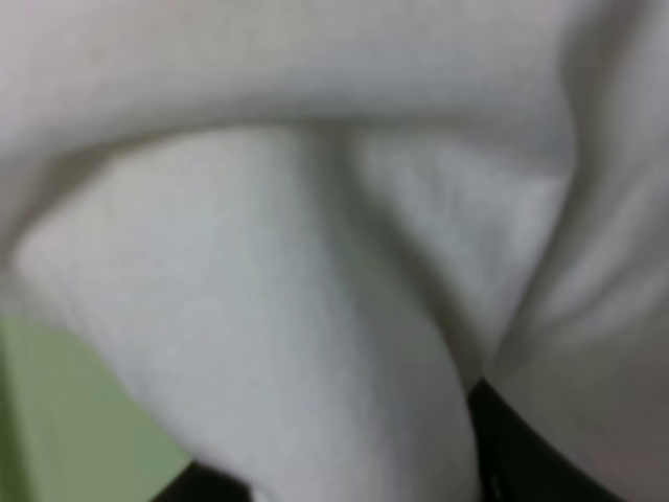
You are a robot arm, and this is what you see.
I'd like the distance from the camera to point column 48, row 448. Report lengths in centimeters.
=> 22.5
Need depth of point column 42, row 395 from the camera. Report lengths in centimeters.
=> 22.2
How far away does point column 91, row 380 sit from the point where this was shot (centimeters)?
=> 21.6
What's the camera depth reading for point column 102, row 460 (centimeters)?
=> 22.1
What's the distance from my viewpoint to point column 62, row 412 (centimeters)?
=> 22.1
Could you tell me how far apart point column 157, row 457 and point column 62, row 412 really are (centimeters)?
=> 3.7
